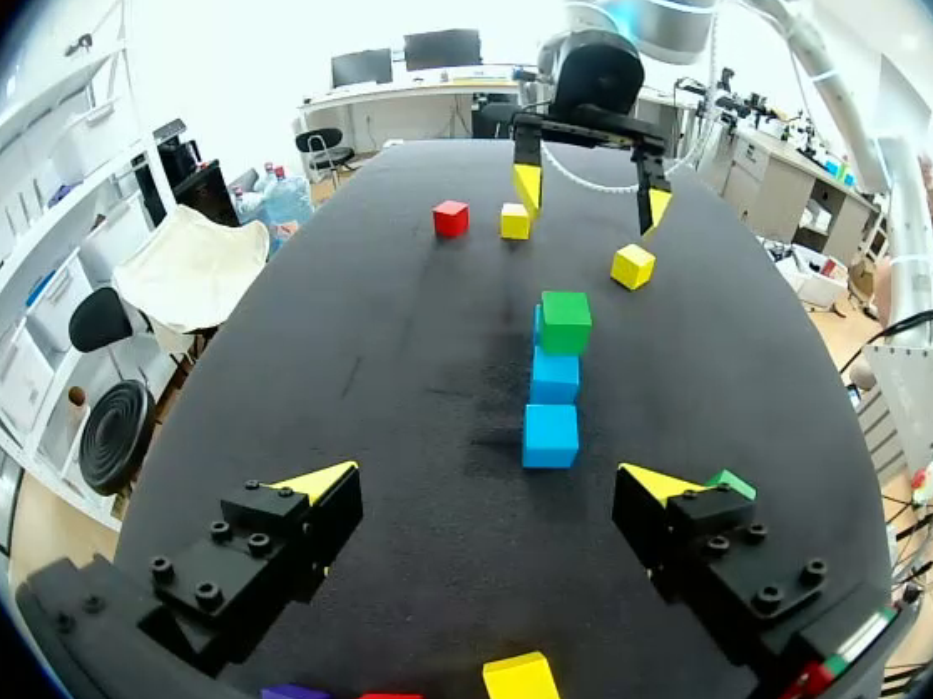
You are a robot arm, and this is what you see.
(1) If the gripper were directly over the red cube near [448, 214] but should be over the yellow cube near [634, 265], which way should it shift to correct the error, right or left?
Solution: right
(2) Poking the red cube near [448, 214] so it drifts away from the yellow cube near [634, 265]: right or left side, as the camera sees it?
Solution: right
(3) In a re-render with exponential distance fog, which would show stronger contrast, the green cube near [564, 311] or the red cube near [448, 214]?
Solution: the green cube
